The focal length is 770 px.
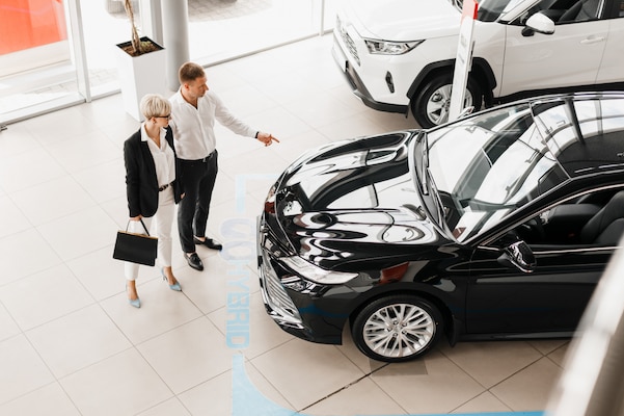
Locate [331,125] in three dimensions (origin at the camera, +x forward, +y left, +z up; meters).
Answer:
(8.37, -0.22, 0.90)

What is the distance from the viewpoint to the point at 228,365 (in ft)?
17.7

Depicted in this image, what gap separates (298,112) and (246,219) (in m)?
2.11

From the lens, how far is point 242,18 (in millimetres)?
9818

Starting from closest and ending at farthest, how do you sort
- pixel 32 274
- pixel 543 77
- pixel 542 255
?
pixel 542 255 < pixel 32 274 < pixel 543 77

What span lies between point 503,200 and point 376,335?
124cm

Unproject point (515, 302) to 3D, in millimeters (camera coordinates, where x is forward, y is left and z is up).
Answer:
(5018, -1331, -615)

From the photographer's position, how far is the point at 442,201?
17.1 ft

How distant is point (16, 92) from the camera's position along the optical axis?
839 centimetres

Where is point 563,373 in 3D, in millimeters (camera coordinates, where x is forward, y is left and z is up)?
(361, -118, -78)

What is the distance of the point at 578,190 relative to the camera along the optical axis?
4.73 meters

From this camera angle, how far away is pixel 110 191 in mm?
7206

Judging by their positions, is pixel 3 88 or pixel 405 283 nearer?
pixel 405 283

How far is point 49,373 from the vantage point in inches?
209

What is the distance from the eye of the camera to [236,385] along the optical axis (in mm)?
5247

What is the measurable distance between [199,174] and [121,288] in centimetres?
118

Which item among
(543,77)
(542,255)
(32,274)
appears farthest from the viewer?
(543,77)

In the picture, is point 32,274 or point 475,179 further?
point 32,274

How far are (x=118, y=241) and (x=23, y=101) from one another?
12.4 ft

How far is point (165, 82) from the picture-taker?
27.2ft

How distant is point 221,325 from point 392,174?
171cm

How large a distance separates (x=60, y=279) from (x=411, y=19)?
164 inches
